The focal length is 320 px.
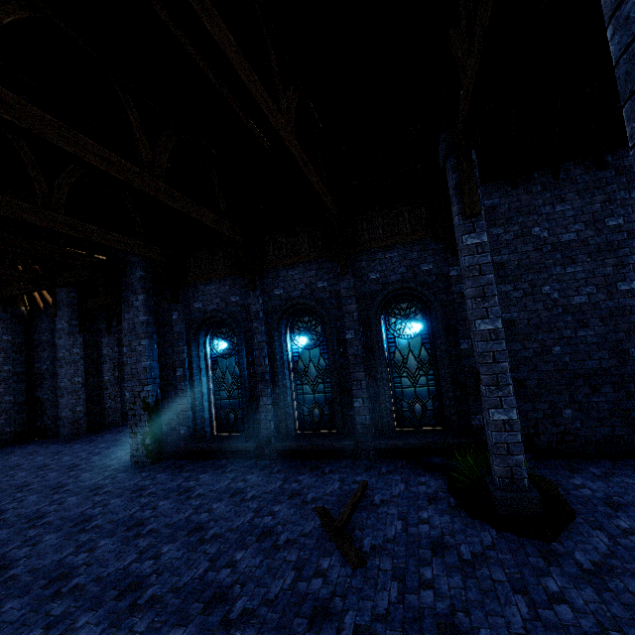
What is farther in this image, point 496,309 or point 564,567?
point 496,309

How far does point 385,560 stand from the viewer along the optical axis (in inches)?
190

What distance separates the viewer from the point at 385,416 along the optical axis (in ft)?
28.1

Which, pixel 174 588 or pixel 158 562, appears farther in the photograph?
pixel 158 562

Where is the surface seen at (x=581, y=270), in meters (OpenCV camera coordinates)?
(6.38, -1.14, 7.66)

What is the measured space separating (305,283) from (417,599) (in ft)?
24.6

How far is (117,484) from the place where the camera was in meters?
9.09

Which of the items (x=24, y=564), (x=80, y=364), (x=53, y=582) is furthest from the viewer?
(x=80, y=364)

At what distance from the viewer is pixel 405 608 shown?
12.9 feet

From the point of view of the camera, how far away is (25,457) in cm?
1323

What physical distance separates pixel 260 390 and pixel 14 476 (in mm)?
9225

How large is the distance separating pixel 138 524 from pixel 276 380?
4.68 m

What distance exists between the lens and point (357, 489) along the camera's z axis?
22.6ft

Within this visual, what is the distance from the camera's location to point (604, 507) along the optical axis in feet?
18.1

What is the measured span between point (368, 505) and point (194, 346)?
715cm

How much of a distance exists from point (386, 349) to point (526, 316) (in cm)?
362

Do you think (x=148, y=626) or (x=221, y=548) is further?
(x=221, y=548)

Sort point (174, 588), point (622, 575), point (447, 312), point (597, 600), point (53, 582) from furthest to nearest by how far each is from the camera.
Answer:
point (447, 312), point (53, 582), point (174, 588), point (622, 575), point (597, 600)

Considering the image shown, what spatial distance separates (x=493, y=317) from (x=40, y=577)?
891 centimetres

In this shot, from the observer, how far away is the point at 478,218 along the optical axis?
5.81m

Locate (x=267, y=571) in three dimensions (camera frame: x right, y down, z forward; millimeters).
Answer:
(-767, 3883, 4863)

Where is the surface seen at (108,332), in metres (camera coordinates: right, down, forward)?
(-12.11, 0.89, 18.41)

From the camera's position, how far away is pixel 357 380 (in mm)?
9031
